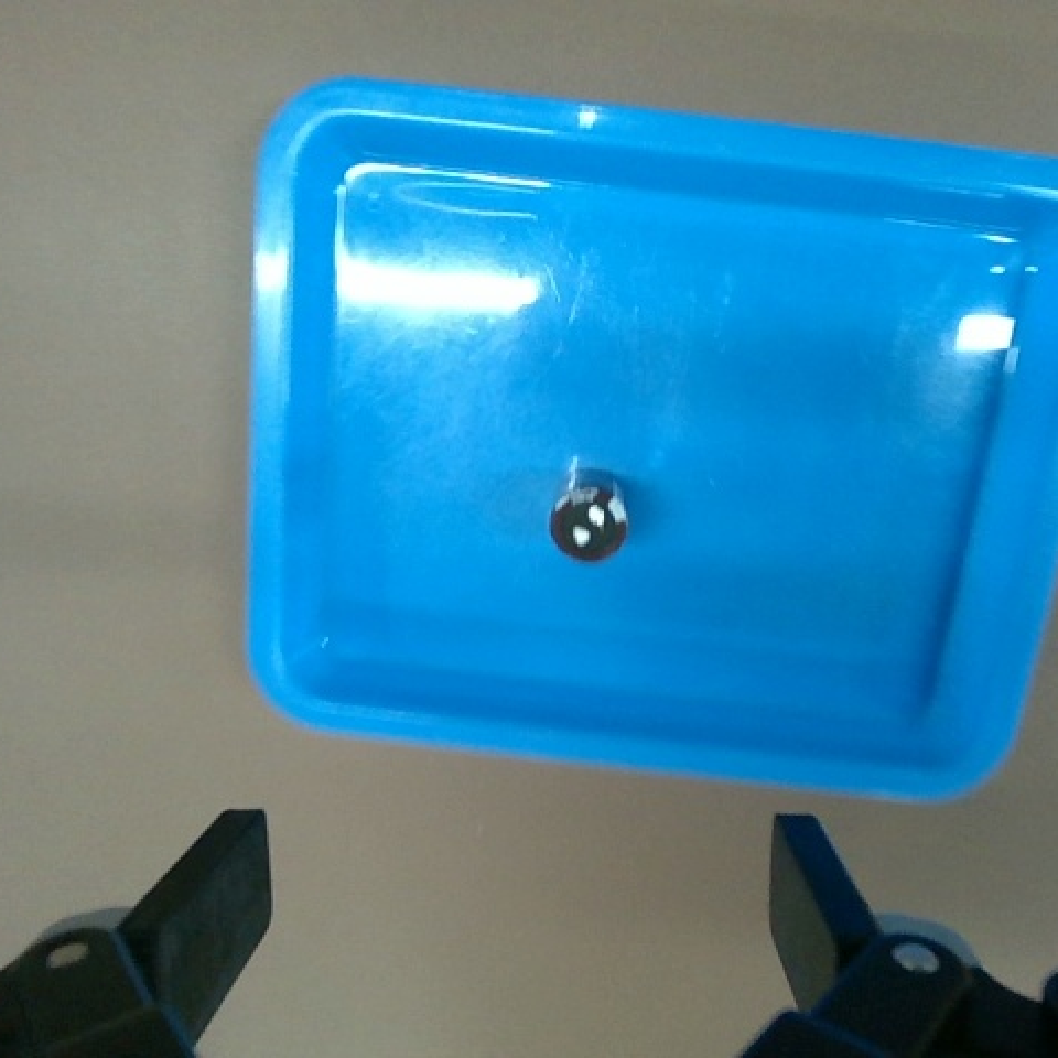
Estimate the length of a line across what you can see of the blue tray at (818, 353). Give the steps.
Actual size: about 26.2 cm
Edges: (631, 765), (708, 117)
Apparent size = sqrt((708 - 631)^2 + (765 - 117)^2) = 653 px
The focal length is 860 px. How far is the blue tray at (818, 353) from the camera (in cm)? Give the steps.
Depth = focal length * actual size / apparent size = 860 * 26.2 / 653 = 34.5 cm
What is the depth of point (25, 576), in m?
0.390
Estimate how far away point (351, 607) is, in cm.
39.1
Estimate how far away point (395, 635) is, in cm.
39.4
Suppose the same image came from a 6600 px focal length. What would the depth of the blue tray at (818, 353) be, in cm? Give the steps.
Depth = focal length * actual size / apparent size = 6600 * 26.2 / 653 = 264.8 cm
